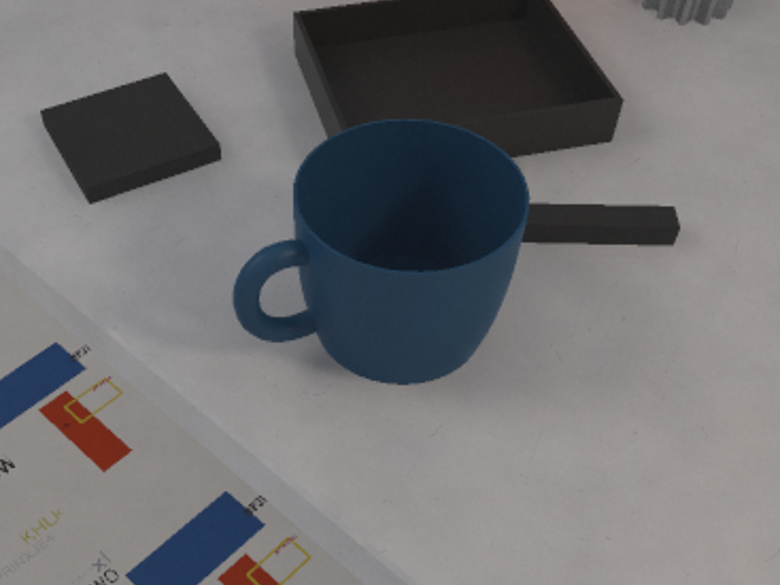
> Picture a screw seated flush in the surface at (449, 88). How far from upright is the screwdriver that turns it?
0 degrees
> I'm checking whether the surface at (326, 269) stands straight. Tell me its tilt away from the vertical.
1 degree
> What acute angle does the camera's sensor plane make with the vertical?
46 degrees
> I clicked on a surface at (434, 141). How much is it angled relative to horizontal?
90 degrees
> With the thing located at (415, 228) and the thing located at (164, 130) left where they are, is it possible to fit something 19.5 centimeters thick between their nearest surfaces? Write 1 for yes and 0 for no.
0
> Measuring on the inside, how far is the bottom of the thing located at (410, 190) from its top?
6.6 centimeters
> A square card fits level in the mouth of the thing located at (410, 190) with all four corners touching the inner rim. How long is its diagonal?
8.3 centimeters
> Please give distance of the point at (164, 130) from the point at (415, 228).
14.2 centimeters
